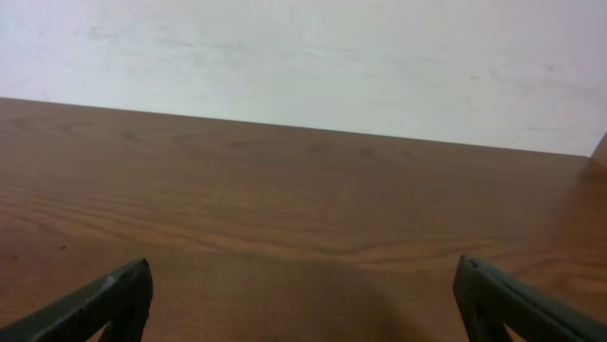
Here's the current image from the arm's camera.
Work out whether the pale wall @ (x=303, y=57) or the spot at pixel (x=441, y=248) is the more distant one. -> the pale wall @ (x=303, y=57)
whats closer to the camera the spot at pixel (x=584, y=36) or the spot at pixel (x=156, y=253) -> the spot at pixel (x=156, y=253)
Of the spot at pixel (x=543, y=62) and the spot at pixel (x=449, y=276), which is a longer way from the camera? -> the spot at pixel (x=543, y=62)
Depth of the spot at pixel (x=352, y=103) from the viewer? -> 21.9 inches
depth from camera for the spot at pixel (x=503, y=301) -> 2.9 inches
